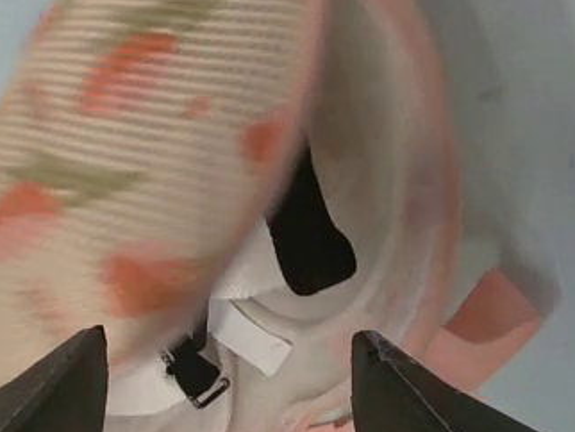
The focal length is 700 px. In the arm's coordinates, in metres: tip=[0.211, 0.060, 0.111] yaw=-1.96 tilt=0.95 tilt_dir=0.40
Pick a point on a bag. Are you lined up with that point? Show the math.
Bag: pixel (208, 172)
Spot straight below the gripper: (371, 282)
Gap right in the picture: about -0.015 m
Gap up in the picture: about 0.033 m
Picture right, in the arm's axes = (cos(yaw), sin(yaw)) = (cos(-1.96), sin(-1.96)) = (-0.379, -0.925)
Picture up, in the arm's axes = (-sin(yaw), cos(yaw)) = (0.925, -0.379)
Move = gap right * picture right + gap up * picture up = -0.015 * (-0.379, -0.925) + 0.033 * (0.925, -0.379) = (0.036, 0.001) m
New position = tip + move = (0.211, 0.060) + (0.036, 0.001) = (0.247, 0.061) m
Distance to move = sqrt(0.036^2 + 0.001^2) = 0.036 m
Lined up (within 0.02 m)? 0.036 >= 0.02, so no
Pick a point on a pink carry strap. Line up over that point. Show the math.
Pink carry strap: pixel (497, 320)
Spot straight below the gripper: (371, 282)
Gap right in the picture: about 0.021 m
Gap up in the picture: about -0.014 m
Picture right, in the arm's axes = (cos(yaw), sin(yaw)) = (cos(-1.96), sin(-1.96)) = (-0.379, -0.925)
Picture up, in the arm's axes = (-sin(yaw), cos(yaw)) = (0.925, -0.379)
Move = gap right * picture right + gap up * picture up = 0.021 * (-0.379, -0.925) + (-0.014) * (0.925, -0.379) = (-0.021, -0.014) m
New position = tip + move = (0.211, 0.060) + (-0.021, -0.014) = (0.190, 0.046) m
Distance to move = sqrt((-0.021)^2 + (-0.014)^2) = 0.025 m
Lined up to begin with (within 0.02 m)? 0.025 >= 0.02, so no
